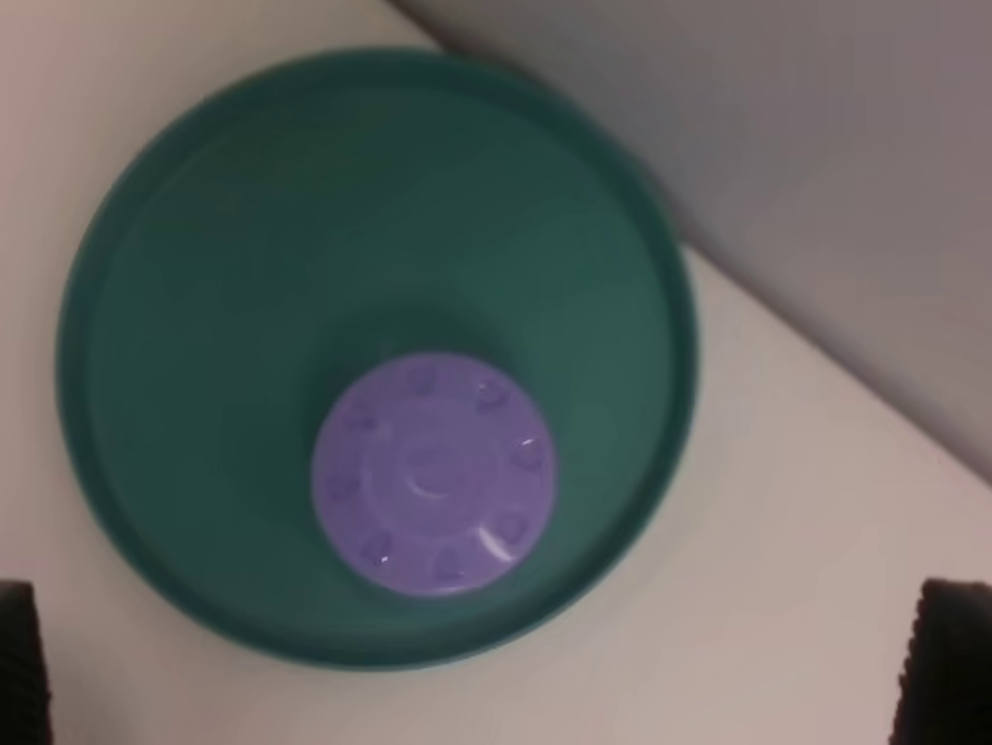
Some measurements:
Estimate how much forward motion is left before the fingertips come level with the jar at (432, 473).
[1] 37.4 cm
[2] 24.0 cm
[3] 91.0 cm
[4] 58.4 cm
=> [2]
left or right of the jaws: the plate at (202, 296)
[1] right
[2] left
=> [2]
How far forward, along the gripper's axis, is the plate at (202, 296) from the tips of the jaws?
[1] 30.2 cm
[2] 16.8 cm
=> [1]
